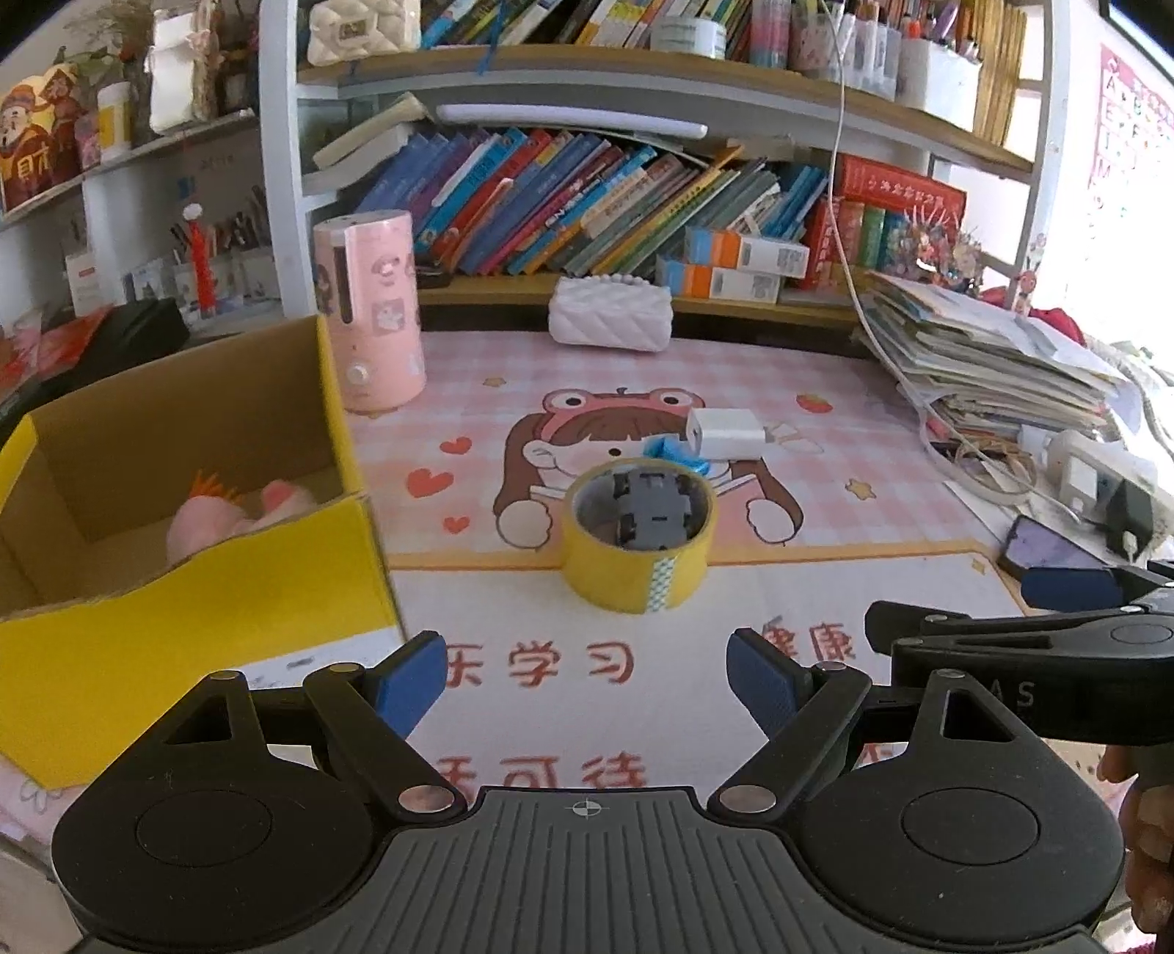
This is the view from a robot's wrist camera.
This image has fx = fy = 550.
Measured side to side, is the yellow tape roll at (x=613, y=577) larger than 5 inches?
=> no
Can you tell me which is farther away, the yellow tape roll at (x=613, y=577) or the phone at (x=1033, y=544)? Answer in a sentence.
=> Measured from the camera, the farther of the yellow tape roll at (x=613, y=577) and the phone at (x=1033, y=544) is the phone.
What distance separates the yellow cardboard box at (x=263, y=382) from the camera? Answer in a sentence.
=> The distance between the camera and the yellow cardboard box at (x=263, y=382) comes out to 12.0 inches.
